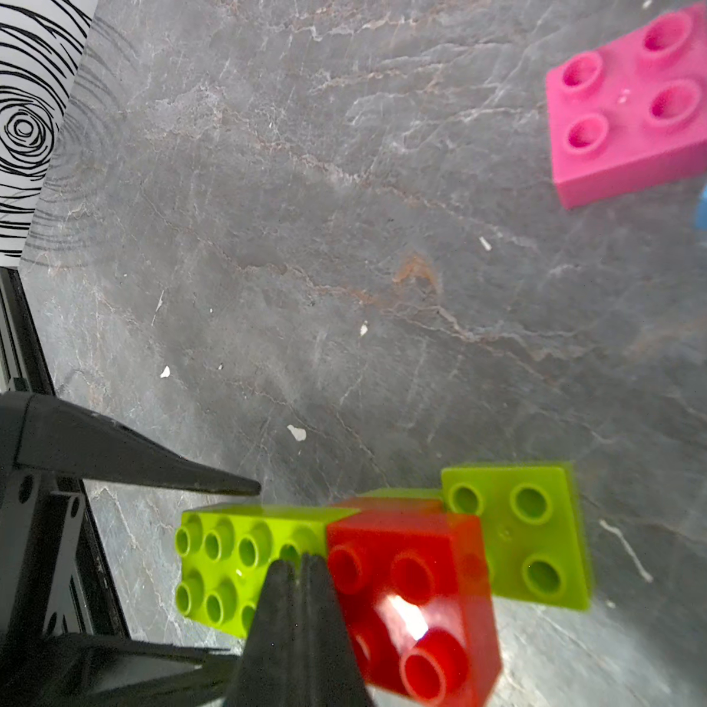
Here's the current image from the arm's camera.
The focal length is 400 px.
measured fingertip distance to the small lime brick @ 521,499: 5.8 centimeters
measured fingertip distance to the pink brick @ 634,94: 13.7 centimeters
